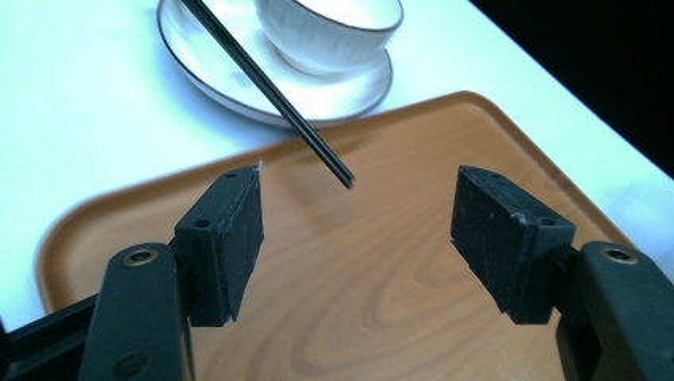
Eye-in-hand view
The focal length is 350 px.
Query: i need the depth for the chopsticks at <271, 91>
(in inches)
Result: Somewhere near 8.6 in.
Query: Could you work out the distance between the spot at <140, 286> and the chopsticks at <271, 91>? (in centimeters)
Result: Roughly 17.7 cm in a straight line.
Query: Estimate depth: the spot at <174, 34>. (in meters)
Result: Roughly 0.241 m from the viewpoint.
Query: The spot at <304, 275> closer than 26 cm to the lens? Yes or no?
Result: Yes.
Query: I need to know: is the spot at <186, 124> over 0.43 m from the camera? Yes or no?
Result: No.
